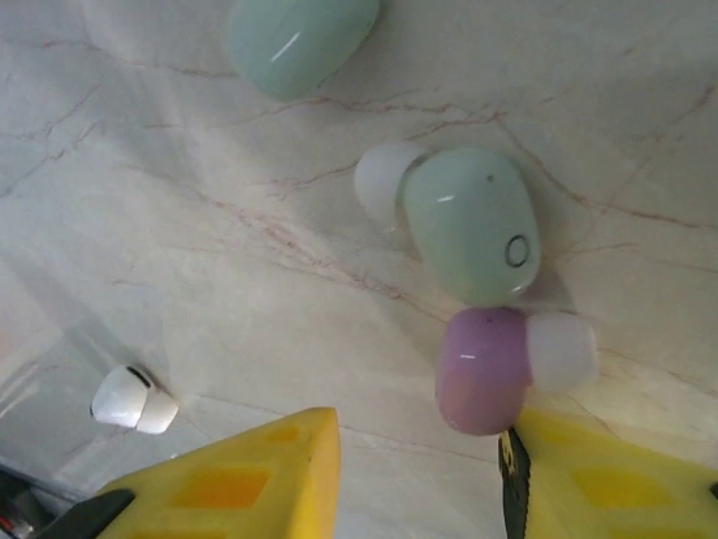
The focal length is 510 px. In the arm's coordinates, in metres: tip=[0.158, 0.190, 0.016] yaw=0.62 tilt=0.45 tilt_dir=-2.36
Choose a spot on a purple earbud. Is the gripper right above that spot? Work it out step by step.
Purple earbud: pixel (480, 374)
Where the gripper would land: (437, 400)
Error right in the picture ≈ 0.012 m
Error up in the picture ≈ 0.024 m
Picture right, in the arm's axes = (cos(yaw), sin(yaw)) = (cos(0.62), sin(0.62)) = (0.814, 0.581)
Picture up, in the arm's axes = (-sin(yaw), cos(yaw)) = (-0.581, 0.814)
Move = error right · picture right + error up · picture up = 0.012 · (0.814, 0.581) + 0.024 · (-0.581, 0.814) = (-0.004, 0.027) m
Target = tip + move = (0.158, 0.190) + (-0.004, 0.027) = (0.154, 0.217) m
Length of the move = √((-0.004)² + 0.027²) = 0.027 m
Lined up (within 0.02 m)? 0.027 ≥ 0.02, so no
